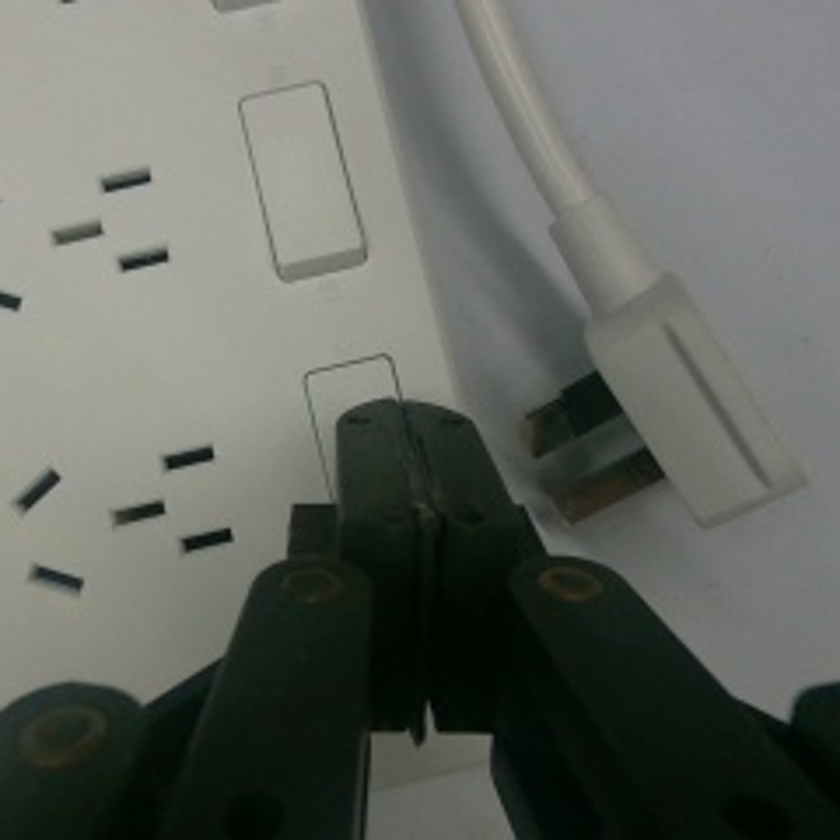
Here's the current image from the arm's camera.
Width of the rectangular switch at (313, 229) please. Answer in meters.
around 0.013 m
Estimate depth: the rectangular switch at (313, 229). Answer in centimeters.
around 11.6 cm
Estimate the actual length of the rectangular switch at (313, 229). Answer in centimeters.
around 2.8 cm
